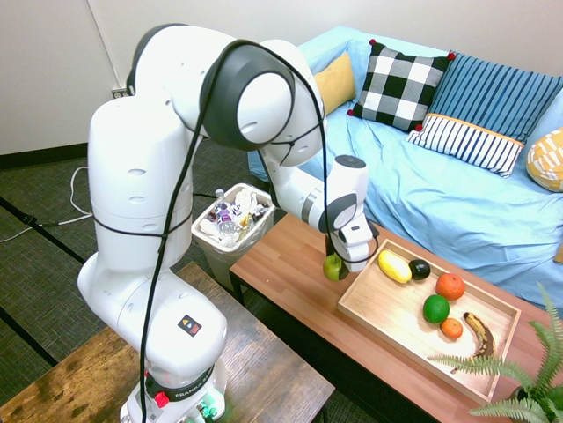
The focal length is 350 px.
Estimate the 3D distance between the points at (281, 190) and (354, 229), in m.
0.195
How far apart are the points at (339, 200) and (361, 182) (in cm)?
8.0
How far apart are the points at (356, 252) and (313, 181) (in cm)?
19.5
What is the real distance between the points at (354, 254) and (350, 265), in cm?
3.7
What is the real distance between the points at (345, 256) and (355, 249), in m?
0.055
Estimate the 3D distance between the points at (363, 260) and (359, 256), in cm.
1.9
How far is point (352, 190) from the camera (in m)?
0.731
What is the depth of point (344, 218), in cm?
71.7
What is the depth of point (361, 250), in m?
0.801
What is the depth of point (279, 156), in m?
0.552
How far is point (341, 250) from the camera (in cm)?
86.1
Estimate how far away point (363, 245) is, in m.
0.803
